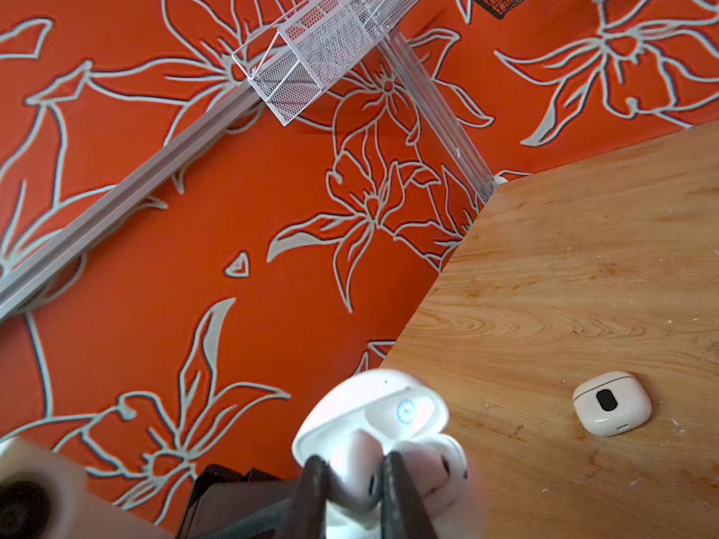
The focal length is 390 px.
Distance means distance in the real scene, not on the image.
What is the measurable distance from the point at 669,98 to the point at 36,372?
2.911 feet

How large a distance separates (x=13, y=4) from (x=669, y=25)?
82.0 centimetres

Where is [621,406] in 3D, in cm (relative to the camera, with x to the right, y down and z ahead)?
(20.7, 10.0, 31.3)

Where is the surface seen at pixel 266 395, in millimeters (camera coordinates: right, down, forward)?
(-142, 177, 595)

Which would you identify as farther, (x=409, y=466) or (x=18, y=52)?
(x=18, y=52)

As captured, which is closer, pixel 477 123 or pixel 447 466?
pixel 447 466

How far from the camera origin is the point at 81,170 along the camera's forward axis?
19.22 inches

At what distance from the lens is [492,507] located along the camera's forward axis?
1.150 ft

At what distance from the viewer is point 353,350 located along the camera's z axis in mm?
673

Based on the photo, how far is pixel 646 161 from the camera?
0.531 metres

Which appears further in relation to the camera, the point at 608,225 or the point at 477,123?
the point at 477,123

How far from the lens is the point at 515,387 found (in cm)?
42.1

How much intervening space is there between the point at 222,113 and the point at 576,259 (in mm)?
522

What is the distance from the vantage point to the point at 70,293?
480mm

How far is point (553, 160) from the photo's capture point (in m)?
0.713

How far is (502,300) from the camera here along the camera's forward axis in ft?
1.746

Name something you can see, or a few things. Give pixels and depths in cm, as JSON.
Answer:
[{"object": "seated earbud", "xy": [438, 465], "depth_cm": 10.1}, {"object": "held earbud", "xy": [355, 479], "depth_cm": 8.5}]

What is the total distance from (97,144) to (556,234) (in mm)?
635
